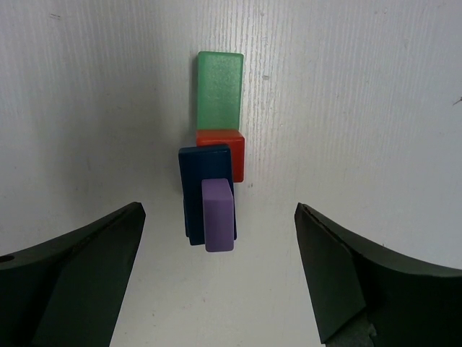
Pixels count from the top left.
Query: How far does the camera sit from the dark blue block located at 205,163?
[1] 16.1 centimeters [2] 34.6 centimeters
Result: 1
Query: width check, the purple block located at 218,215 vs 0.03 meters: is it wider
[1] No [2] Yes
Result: 1
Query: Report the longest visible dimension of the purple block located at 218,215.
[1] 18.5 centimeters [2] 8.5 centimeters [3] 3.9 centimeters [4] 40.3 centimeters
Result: 3
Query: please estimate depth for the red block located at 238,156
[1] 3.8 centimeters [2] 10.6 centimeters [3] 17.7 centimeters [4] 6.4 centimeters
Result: 3
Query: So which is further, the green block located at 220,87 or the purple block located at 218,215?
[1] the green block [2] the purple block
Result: 1
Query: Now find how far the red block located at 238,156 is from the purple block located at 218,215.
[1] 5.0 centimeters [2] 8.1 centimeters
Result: 1
